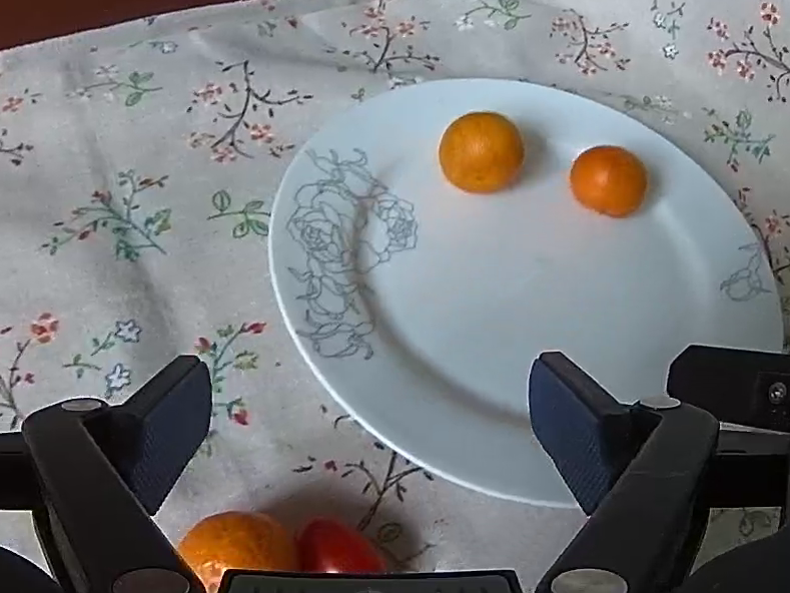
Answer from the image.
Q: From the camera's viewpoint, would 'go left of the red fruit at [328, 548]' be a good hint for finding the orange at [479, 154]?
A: no
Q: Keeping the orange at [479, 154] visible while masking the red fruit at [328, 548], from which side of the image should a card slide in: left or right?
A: left
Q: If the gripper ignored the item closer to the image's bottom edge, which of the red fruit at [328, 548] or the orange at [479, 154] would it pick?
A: the orange
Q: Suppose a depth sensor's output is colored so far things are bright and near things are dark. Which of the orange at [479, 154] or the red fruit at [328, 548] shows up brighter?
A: the orange
